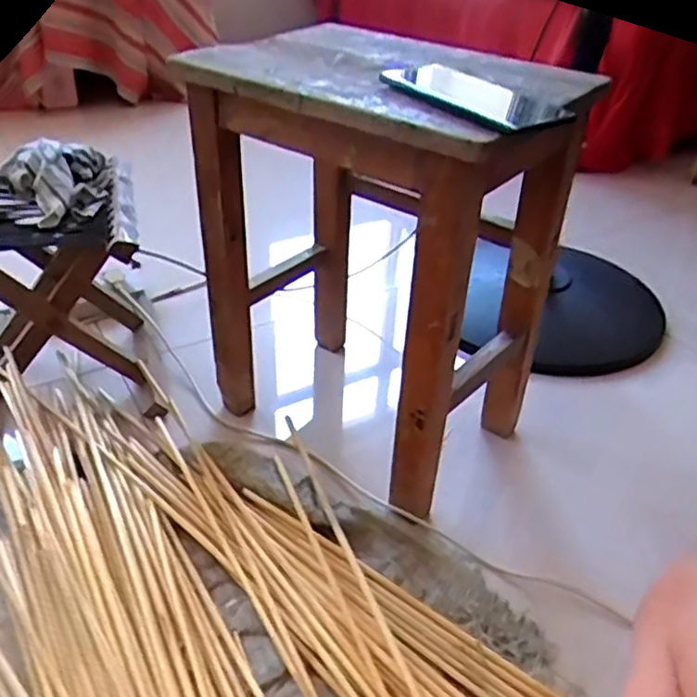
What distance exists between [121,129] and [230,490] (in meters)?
1.61

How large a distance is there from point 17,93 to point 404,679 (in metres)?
1.84

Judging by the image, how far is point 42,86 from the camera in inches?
71.66

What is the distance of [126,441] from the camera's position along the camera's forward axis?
2.662ft

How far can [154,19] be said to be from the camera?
1.73 meters

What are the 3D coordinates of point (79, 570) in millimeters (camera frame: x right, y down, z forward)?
(-251, 207, 622)

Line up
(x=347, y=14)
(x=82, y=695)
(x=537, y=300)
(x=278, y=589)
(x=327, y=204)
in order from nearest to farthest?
(x=82, y=695) < (x=278, y=589) < (x=537, y=300) < (x=327, y=204) < (x=347, y=14)

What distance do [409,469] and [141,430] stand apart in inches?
14.16

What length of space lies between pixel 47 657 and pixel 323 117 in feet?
1.62

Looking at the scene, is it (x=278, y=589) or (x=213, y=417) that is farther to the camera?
(x=213, y=417)

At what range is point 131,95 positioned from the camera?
1.91 meters

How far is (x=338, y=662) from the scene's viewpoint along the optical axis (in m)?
0.60

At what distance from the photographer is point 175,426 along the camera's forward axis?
809 mm

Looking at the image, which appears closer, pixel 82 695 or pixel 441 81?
pixel 82 695

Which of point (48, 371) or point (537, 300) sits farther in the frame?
point (48, 371)

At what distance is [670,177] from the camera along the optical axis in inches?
65.76

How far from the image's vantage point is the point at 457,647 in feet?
2.03

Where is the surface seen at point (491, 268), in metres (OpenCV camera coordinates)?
(0.227, -0.127, 1.058)

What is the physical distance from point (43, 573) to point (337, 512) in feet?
0.95

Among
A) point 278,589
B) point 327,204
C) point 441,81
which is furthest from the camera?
point 327,204

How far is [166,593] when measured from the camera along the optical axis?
0.64 m

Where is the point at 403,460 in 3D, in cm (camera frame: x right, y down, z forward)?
(5.8, 11.7, 69.9)

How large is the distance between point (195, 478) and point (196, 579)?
127 millimetres
